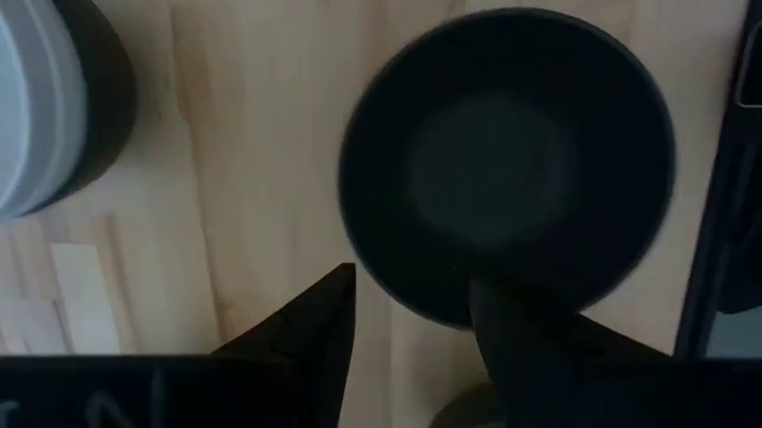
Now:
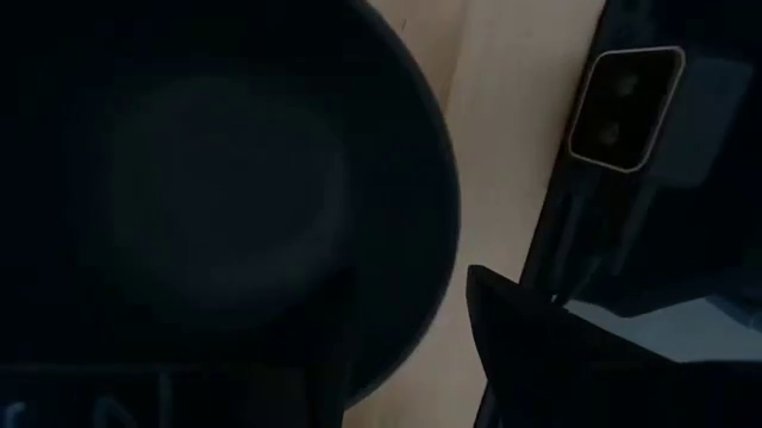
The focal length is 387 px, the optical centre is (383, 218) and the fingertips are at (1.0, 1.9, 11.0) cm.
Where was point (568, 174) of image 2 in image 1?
[739, 124]
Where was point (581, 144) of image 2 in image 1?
[751, 97]
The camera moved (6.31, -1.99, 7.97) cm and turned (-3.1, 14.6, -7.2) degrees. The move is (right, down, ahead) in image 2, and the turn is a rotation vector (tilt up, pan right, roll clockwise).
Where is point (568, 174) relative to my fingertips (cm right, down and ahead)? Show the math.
In image 1: (739, 124)
Lens distortion: small, but the point shifts too little to triangulate reliably
Estimated depth ≈ 17.8 cm
Right of the camera = (x − centre x) × depth / focal length = (568 − 383) × 17.8 / 387 = 8.5 cm
Down from the camera = (y − centre y) × depth / focal length = (174 − 218) × 17.8 / 387 = -2.0 cm
From the fingertips = (right, down, depth) − fingertips = (8.5, -2.0, 17.8) − (1.0, 1.9, 11.0) = (7.5, -3.9, 6.8) cm
Would the fingertips close on that exact spot? no
